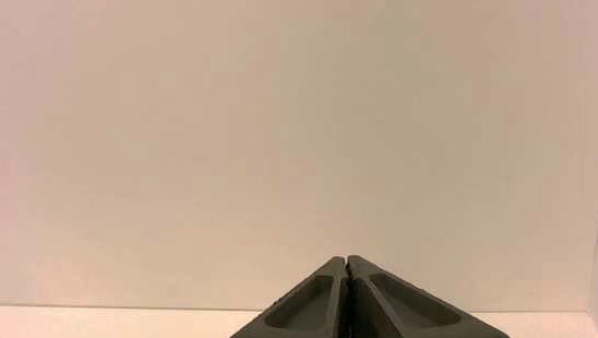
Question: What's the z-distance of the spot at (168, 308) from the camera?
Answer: 68.9 cm.

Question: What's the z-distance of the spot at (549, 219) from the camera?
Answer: 55.6 cm.

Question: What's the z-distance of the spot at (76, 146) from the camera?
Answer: 61.8 cm.

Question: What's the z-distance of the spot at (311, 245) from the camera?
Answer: 60.5 cm.

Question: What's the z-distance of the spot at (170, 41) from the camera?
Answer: 54.3 cm.

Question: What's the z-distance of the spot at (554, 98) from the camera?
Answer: 50.2 cm.

